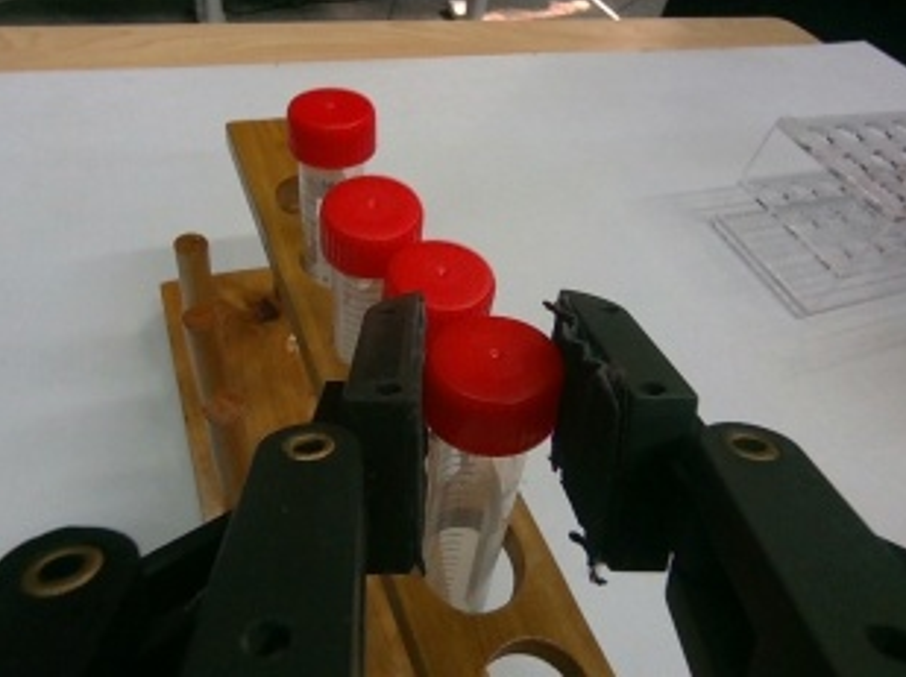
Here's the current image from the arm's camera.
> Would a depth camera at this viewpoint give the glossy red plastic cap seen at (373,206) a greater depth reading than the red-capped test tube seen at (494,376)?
yes
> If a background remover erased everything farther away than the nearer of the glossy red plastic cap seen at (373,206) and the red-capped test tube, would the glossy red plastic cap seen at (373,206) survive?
no
